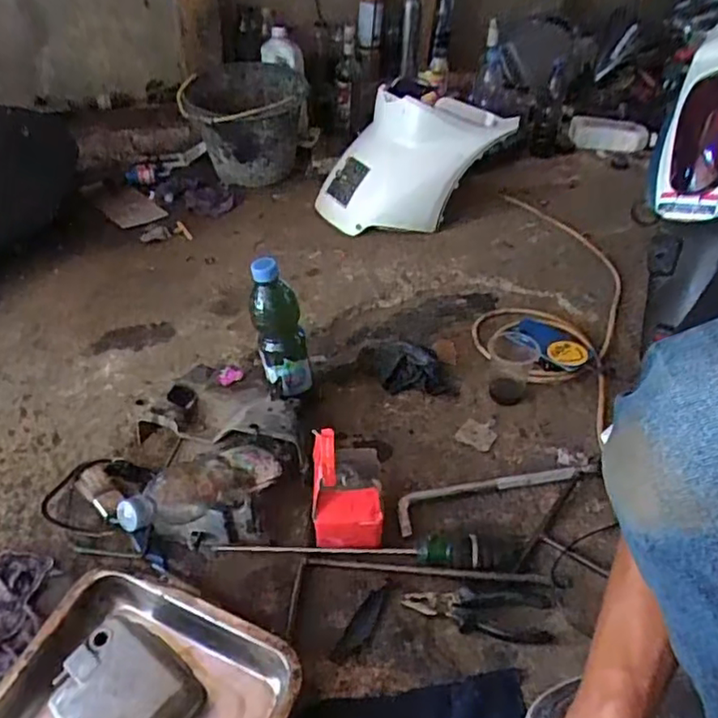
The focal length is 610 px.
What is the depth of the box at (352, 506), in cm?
69.4
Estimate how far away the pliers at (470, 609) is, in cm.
64.9
